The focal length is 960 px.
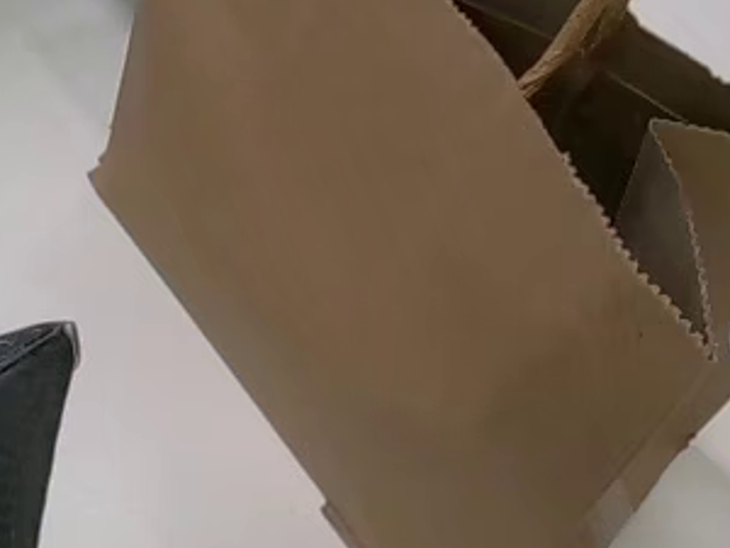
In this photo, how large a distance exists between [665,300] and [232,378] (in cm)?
16.6

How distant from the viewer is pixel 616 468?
185mm

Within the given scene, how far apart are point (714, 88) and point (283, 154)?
0.105 metres

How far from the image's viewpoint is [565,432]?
0.192 metres

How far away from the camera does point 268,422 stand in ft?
0.967

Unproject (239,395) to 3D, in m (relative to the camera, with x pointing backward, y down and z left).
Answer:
(-0.299, 0.038, 0.039)

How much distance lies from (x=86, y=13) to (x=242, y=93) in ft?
0.498

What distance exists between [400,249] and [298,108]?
4.6 centimetres

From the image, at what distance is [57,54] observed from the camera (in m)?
0.357

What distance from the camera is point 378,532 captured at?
0.868ft

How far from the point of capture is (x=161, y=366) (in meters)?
0.302

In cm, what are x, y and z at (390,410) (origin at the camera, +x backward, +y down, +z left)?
(-23.8, 3.3, -0.6)

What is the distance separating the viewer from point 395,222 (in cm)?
21.7

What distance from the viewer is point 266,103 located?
24.3cm

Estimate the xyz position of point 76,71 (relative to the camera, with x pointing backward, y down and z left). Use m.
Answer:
(-0.354, -0.076, 0.109)

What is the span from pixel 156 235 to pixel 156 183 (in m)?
0.020

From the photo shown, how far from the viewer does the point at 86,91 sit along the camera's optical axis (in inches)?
13.80
